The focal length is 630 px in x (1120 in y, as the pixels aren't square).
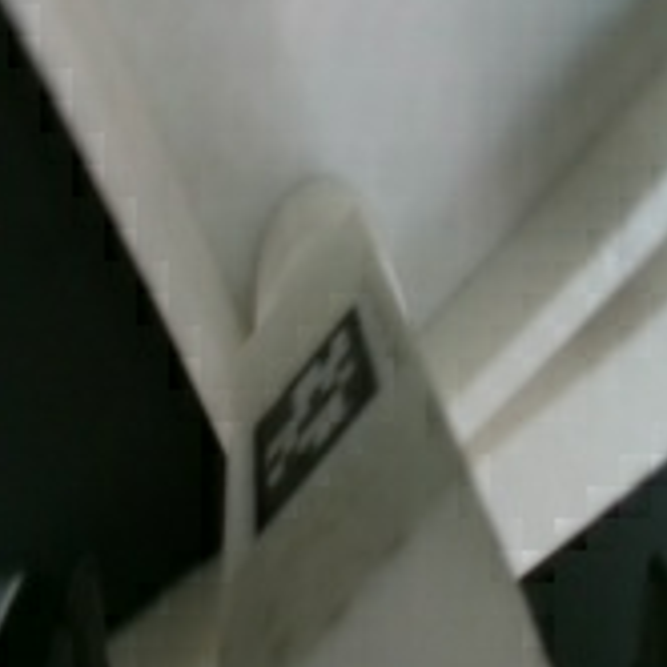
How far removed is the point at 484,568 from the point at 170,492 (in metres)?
0.12

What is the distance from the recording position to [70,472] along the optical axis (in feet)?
0.54

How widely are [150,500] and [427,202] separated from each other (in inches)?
3.34

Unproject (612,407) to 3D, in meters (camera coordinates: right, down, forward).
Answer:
(0.063, 0.009, 0.144)

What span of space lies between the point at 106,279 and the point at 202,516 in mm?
44

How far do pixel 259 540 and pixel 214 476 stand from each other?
81 millimetres

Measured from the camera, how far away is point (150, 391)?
0.536 ft

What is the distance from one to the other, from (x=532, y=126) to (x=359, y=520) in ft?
0.34

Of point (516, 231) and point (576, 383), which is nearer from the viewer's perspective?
point (576, 383)

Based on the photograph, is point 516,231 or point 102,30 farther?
point 516,231

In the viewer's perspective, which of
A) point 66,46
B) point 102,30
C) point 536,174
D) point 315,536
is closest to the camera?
point 315,536

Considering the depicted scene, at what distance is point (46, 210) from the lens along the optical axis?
5.94 inches

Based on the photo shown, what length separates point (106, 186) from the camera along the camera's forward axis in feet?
0.41

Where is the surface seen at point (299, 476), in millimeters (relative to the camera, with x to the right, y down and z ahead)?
(-5, 12, 93)

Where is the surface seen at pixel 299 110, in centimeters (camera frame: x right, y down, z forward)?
(-0.8, -3.0, 15.2)

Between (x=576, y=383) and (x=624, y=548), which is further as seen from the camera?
(x=624, y=548)

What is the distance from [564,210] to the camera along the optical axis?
15.6 cm

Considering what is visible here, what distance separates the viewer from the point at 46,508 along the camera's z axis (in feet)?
0.55

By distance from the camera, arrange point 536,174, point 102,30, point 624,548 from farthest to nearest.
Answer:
point 624,548 → point 536,174 → point 102,30

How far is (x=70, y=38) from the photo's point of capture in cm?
12.1

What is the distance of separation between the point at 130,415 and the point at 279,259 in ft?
0.16

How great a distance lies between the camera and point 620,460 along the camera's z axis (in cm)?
14.6

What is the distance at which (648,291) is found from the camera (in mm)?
141
